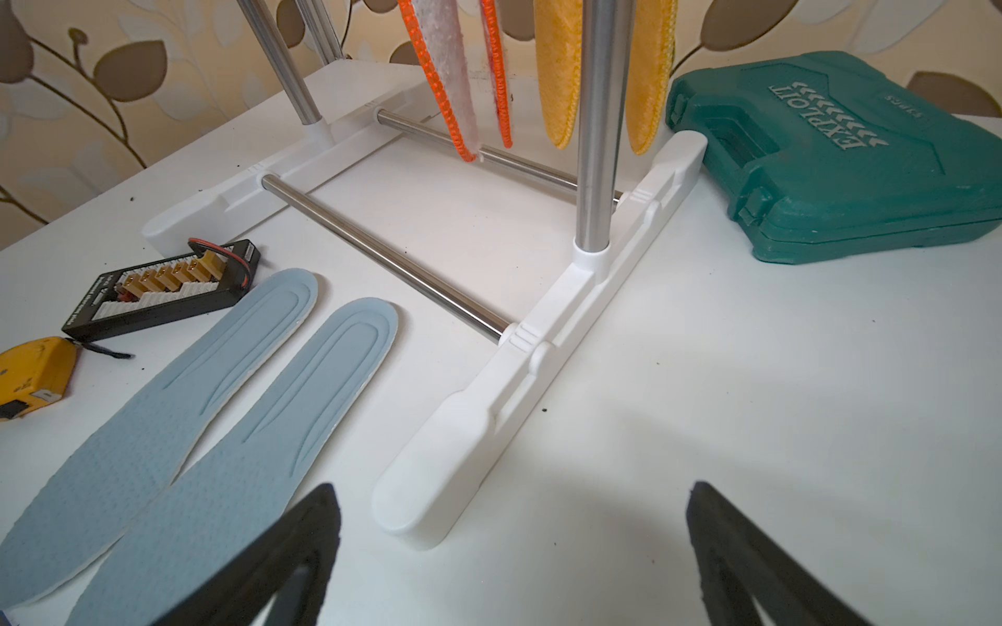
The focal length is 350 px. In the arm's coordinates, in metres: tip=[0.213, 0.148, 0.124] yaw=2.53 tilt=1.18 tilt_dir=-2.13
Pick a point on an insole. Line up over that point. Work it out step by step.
Insole: at (127, 461)
Spot straight below the gripper: (535, 566)
Error right in the picture ≈ -0.280 m
Error up in the picture ≈ 0.055 m
Picture right, in the arm's axes = (cos(yaw), sin(yaw)) = (cos(2.53), sin(2.53)) = (-0.819, 0.574)
Picture up, in the arm's axes = (-sin(yaw), cos(yaw)) = (-0.574, -0.819)
Move = error right × picture right + error up × picture up = -0.280 × (-0.819, 0.574) + 0.055 × (-0.574, -0.819) = (0.198, -0.206) m
Target = tip + move = (0.213, 0.148) + (0.198, -0.206) = (0.411, -0.058) m
Length of the move = √(0.198² + (-0.206)²) = 0.286 m
Lined up before moving (within 0.02 m)? 0.286 ≥ 0.02, so no
